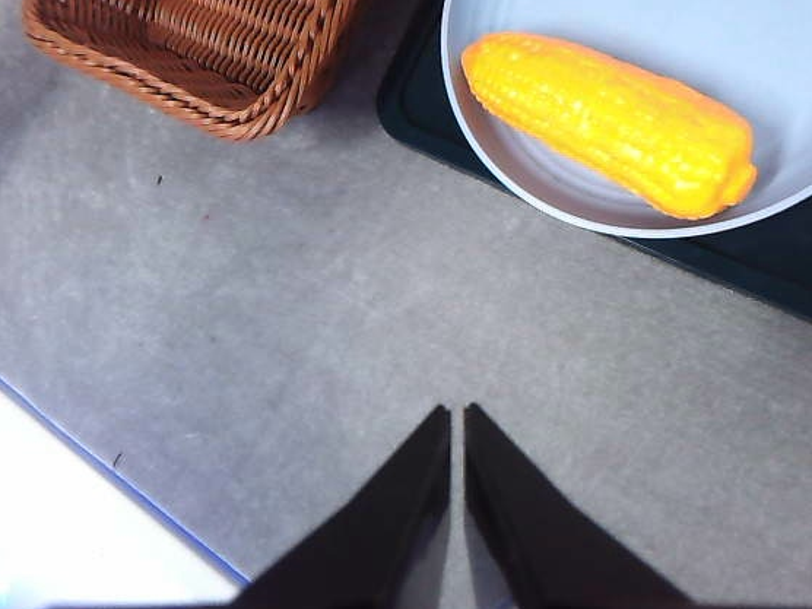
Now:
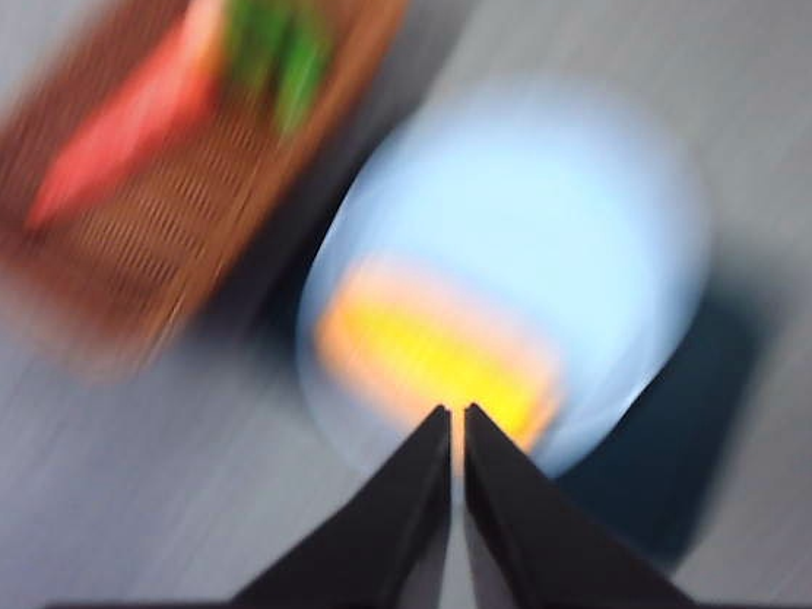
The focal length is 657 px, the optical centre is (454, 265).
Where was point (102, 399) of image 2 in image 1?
[234, 191]
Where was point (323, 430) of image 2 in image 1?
[460, 218]
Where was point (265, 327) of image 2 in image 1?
[388, 108]
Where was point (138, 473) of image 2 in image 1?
[277, 264]
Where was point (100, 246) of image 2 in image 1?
[206, 25]
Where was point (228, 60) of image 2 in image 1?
out of view
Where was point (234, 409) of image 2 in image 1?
[364, 198]
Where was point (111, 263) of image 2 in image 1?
[220, 44]
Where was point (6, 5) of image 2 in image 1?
out of view
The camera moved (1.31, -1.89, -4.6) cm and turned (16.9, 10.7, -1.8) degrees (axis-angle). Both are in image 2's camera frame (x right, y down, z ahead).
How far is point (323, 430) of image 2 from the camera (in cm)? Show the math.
Match in image 1: (460, 218)
Lens distortion: small
With the camera's turn undone = (460, 218) rotated by (-16.9, -10.7, 1.8) degrees = (332, 414)
Parallax in y = 414 - 430 = -16 px
Pixels from centre = 414 - 265 = 149 px
Depth = (focal length * move down - pixels from centre * move ahead) / parallax = (657 * (-1.89) - 149 * (-4.6)) / (-16) = (-1241.73 - (-685.4)) / (-16) = -556.33 / (-16) = 34.8 cm
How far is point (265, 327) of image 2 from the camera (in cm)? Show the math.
Match in image 1: (388, 108)
Lens distortion: small
With the camera's turn undone = (388, 108) rotated by (-16.9, -10.7, 1.8) degrees = (265, 299)
Parallax in y = 299 - 327 = -28 px
Pixels from centre = 299 - 265 = 34 px
Depth = (focal length * move down - pixels from centre * move ahead) / parallax = (657 * (-1.89) - 34 * (-4.6)) / (-28) = (-1241.73 - (-156.4)) / (-28) = -1085.33 / (-28) = 38.8 cm
